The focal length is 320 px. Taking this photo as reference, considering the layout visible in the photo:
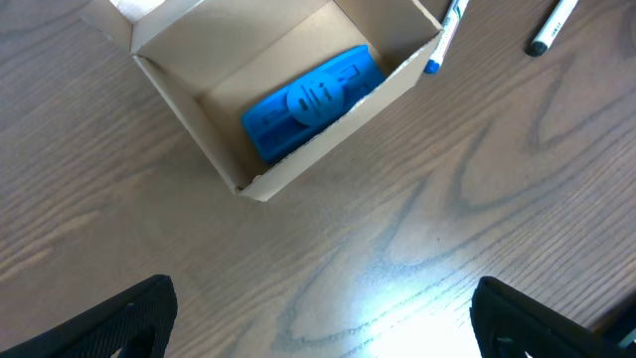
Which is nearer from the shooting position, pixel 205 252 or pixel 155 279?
pixel 155 279

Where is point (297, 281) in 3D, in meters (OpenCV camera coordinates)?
(-0.022, 0.098, 0.310)

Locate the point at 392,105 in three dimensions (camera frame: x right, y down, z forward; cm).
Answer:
(7.3, -7.5, 32.7)

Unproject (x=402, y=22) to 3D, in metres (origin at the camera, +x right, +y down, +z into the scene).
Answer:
(0.066, -0.127, 0.258)

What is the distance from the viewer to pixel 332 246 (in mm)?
312

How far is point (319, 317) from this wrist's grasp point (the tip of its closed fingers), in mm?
230

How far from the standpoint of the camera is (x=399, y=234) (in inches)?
12.20

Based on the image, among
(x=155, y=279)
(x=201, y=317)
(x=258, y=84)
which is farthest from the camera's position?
(x=258, y=84)

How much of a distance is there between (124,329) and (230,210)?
0.254m

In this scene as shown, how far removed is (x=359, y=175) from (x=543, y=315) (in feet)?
0.833

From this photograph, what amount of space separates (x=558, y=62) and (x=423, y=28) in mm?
184

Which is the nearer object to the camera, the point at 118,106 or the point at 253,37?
the point at 253,37

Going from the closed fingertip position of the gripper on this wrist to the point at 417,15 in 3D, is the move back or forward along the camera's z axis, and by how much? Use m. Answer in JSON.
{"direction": "forward", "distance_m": 0.142}

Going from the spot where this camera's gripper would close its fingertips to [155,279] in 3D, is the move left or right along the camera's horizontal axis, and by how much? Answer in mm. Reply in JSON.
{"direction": "left", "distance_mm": 44}

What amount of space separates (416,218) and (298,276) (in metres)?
0.127

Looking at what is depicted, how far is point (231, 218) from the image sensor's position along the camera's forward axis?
322 mm

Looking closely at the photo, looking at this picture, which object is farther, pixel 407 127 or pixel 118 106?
pixel 118 106

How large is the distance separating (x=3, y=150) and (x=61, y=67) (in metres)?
0.109

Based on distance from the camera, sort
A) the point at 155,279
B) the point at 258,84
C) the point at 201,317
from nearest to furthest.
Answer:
1. the point at 155,279
2. the point at 201,317
3. the point at 258,84

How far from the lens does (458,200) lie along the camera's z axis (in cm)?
31.1

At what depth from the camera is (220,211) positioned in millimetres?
323

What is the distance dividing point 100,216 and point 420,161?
33.0 centimetres

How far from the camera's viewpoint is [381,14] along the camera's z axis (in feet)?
0.914

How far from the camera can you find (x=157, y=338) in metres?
0.087

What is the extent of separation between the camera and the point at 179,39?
26.3 cm

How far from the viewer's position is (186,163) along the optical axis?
13.07 inches

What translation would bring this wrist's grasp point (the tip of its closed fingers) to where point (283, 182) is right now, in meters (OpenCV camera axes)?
(-0.033, -0.031, 0.204)
